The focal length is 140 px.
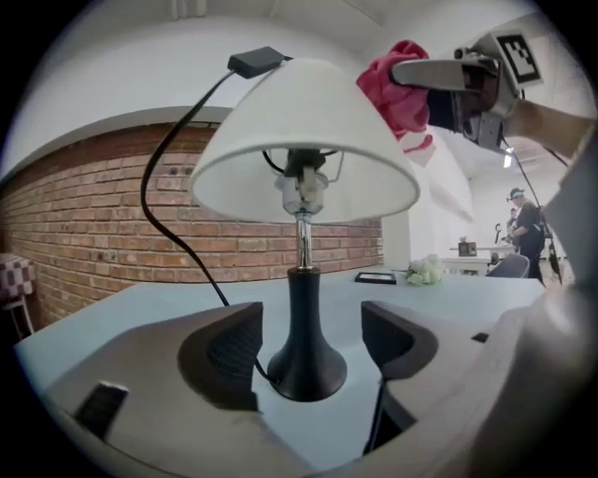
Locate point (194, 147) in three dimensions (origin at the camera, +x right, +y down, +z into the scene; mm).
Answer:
(-473, -373, 443)

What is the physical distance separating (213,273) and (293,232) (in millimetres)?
367

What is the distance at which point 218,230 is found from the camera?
1.602 feet

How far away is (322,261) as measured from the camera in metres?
0.67

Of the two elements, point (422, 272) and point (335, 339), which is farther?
point (422, 272)

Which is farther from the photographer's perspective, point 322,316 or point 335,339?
point 322,316

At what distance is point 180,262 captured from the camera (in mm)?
420

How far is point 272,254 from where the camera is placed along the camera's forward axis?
1.872ft

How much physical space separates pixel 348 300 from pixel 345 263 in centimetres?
38.1

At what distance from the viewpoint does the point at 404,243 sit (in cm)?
72.4

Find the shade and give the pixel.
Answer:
(299, 131)

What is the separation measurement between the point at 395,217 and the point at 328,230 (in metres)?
0.45

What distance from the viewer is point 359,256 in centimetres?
76.5

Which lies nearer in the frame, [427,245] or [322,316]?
[322,316]

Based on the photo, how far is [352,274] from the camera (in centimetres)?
60.5

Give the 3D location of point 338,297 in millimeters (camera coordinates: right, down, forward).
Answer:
(90, 177, 375)

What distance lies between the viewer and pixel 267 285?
484 mm

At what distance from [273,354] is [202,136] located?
781 millimetres
